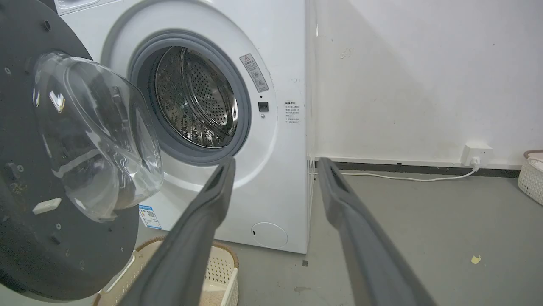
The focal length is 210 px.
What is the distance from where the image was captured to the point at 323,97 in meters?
0.94

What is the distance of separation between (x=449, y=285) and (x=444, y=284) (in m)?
0.01

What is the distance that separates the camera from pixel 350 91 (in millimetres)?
898

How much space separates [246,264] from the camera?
2.131 feet

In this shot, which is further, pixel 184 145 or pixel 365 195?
pixel 365 195

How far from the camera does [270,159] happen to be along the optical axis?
0.50m

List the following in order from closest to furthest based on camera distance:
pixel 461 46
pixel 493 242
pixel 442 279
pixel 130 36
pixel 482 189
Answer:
1. pixel 130 36
2. pixel 442 279
3. pixel 493 242
4. pixel 461 46
5. pixel 482 189

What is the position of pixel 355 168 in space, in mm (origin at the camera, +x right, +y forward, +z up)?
(426, 1050, -86)

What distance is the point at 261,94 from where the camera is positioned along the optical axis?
0.46m

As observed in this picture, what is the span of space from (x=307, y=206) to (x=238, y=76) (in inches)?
14.25

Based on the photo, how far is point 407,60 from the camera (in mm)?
793

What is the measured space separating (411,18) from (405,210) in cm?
70.7

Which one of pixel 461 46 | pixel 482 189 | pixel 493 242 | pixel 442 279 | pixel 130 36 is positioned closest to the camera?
pixel 130 36

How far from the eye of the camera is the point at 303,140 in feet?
1.50

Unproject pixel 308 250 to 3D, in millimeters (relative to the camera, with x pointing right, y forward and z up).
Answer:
(124, 680, -327)

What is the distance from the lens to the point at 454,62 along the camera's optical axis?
29.72 inches

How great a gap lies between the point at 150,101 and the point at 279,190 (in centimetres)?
43.6

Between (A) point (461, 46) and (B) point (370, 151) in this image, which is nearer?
(A) point (461, 46)

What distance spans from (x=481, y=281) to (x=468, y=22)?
0.83m

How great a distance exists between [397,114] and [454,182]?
1.321 feet

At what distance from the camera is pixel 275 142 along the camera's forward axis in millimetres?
477

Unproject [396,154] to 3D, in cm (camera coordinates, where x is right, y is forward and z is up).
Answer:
(59.0, 96.9, -1.5)

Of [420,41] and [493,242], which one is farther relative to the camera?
[420,41]
